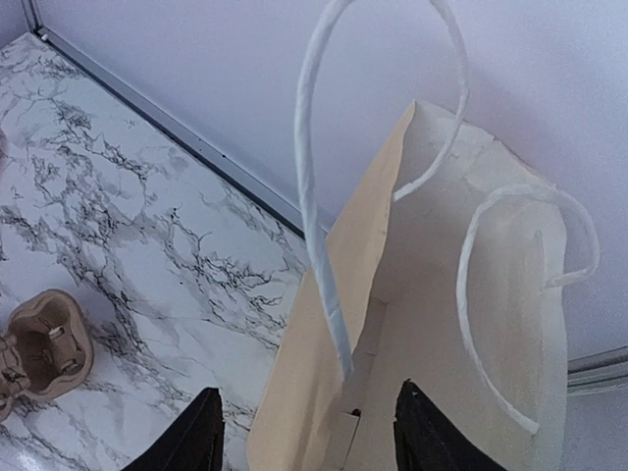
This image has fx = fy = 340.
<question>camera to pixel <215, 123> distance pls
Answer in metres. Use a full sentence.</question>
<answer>The depth of pixel <215, 123> is 0.413 metres.</answer>
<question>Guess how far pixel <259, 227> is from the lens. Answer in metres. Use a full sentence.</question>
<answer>Pixel <259, 227> lies at roughly 0.412 metres from the camera.</answer>
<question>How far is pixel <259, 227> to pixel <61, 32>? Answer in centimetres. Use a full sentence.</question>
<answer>The distance from pixel <259, 227> to pixel <61, 32> is 61.7 centimetres.</answer>
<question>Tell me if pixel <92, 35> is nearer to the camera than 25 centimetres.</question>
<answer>No</answer>
